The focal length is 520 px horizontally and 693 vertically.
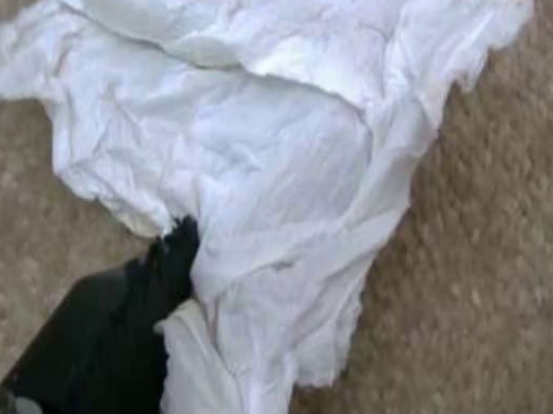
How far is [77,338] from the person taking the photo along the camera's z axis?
91 mm

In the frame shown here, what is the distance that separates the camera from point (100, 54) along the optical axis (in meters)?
0.154

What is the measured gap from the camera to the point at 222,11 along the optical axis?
0.146 metres

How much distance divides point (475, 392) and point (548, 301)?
0.084 ft

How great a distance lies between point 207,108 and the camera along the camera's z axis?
14.1 cm

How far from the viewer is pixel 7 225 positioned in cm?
15.6

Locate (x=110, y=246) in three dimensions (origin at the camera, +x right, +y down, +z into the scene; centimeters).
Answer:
(-4.3, 0.8, 14.4)

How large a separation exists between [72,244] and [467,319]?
10.6 centimetres

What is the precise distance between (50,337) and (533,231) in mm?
110

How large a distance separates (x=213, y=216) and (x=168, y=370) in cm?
3.0

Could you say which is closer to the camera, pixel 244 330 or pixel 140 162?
pixel 244 330

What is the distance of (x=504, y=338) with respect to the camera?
11.7cm

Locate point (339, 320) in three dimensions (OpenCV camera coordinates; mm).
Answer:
(15, 20, 117)

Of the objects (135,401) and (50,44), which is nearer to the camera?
(135,401)

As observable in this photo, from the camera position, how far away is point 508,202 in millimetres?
129

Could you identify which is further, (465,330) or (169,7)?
(169,7)

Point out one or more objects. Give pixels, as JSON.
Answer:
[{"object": "crumpled white tissue", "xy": [257, 177]}]

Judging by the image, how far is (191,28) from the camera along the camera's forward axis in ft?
0.479
